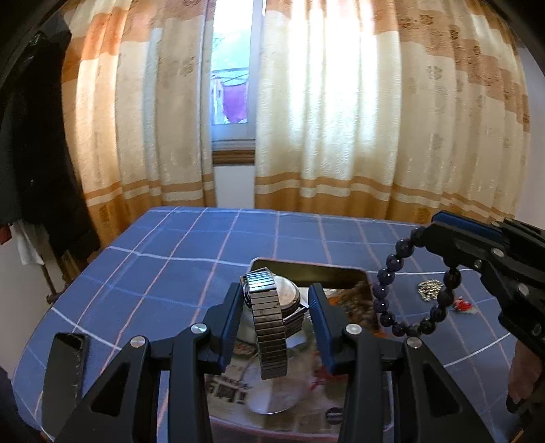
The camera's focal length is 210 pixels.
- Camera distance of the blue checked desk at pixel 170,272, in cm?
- Around 28.8 centimeters.
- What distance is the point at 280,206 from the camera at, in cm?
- Around 82.9 centimeters.
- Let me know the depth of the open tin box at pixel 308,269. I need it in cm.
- Around 25.8 centimeters.
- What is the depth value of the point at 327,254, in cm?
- Around 34.6 centimeters.
